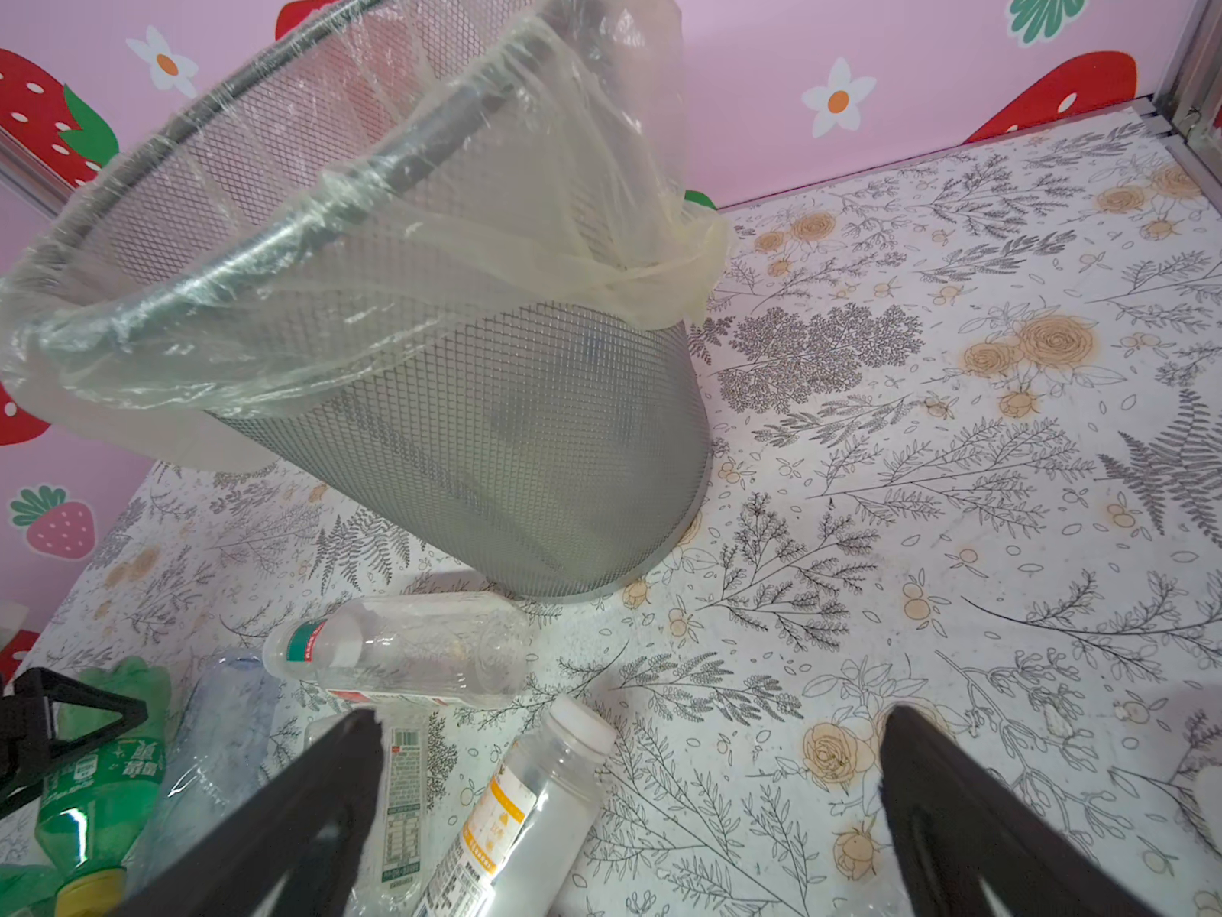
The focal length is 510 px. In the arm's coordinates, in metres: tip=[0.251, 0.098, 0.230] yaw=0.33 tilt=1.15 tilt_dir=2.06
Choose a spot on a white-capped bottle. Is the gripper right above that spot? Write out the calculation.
White-capped bottle: at (444, 644)
Spot straight below the gripper: (777, 830)
Offset right in the picture: about -0.212 m
Offset up in the picture: about 0.102 m
Picture right, in the arm's axes = (cos(yaw), sin(yaw)) = (cos(0.33), sin(0.33)) = (0.946, 0.324)
Picture up, in the arm's axes = (-sin(yaw), cos(yaw)) = (-0.324, 0.946)
Move = offset right * picture right + offset up * picture up = -0.212 * (0.946, 0.324) + 0.102 * (-0.324, 0.946) = (-0.234, 0.028) m
New position = tip + move = (0.251, 0.098) + (-0.234, 0.028) = (0.017, 0.126) m
Distance to move = sqrt((-0.234)^2 + 0.028^2) = 0.236 m
Lined up (within 0.02 m)? 0.236 >= 0.02, so no
